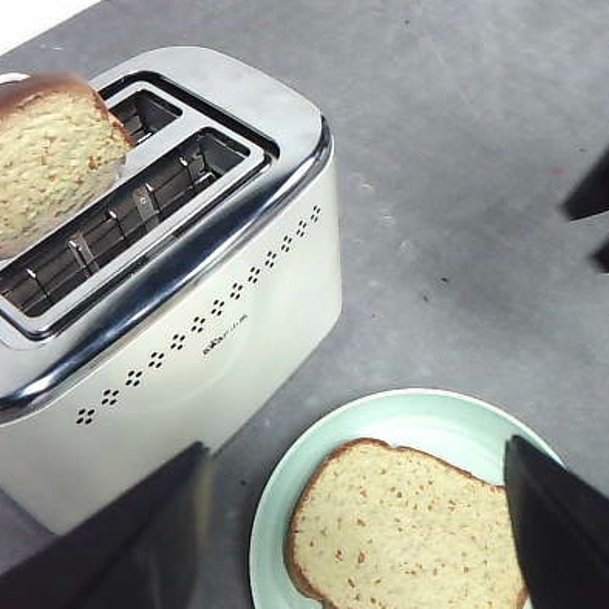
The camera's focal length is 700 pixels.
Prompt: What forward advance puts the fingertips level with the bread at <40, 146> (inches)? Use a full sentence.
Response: To be level with the bread at <40, 146>, the gripper must still advance 9.8 inches.

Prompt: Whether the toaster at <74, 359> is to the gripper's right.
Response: no

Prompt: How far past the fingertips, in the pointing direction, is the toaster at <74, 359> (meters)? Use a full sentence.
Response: The approach-axis offset between the TCP and the toaster at <74, 359> is 0.168 meters.

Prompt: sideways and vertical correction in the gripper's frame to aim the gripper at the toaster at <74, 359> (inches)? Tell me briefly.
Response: The gripper should go 4.9 inches left and 2.5 inches down.

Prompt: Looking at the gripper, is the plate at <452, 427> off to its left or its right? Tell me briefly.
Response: The plate at <452, 427> is positioned to the gripper's right.

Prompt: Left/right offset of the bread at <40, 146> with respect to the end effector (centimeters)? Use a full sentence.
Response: Measured left/right from the fingertips, the bread at <40, 146> sits 15.9 centimeters left.

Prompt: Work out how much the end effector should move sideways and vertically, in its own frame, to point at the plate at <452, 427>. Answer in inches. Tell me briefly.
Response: Move the gripper 2.4 inches right and 7.2 inches down.

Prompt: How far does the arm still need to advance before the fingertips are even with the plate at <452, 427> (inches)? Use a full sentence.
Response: The approach-axis offset between the TCP and the plate at <452, 427> is 12.1 inches.

